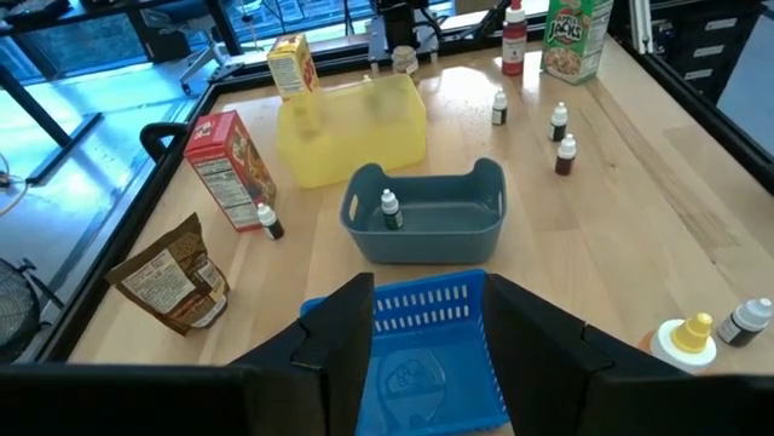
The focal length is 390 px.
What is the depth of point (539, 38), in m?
0.688
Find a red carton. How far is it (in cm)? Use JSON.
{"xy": [221, 153], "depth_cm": 39.2}
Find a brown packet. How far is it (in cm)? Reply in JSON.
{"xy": [171, 279], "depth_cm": 34.1}
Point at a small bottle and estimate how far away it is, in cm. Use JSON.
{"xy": [267, 217], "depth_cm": 43.3}
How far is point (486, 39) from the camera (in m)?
0.685
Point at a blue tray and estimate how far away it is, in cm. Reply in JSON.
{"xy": [431, 393], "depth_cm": 30.6}
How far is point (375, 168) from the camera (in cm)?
42.7
